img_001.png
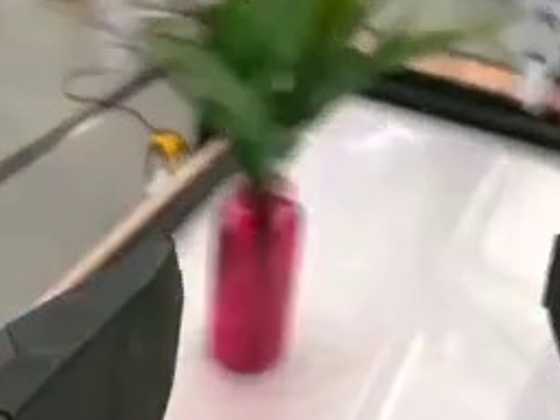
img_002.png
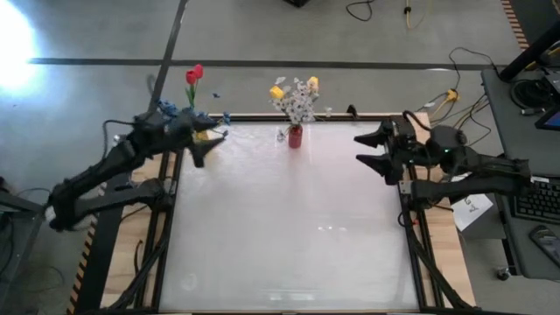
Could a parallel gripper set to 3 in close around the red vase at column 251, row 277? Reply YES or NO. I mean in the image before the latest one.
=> YES
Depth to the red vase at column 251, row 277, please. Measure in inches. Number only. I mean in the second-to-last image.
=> 16.8
